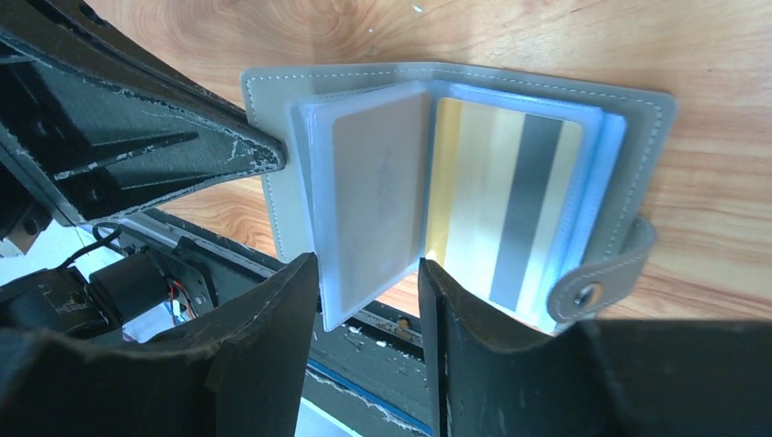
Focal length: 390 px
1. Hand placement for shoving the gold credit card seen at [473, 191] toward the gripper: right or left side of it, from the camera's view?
Right.
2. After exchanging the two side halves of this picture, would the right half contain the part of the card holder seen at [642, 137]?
No.
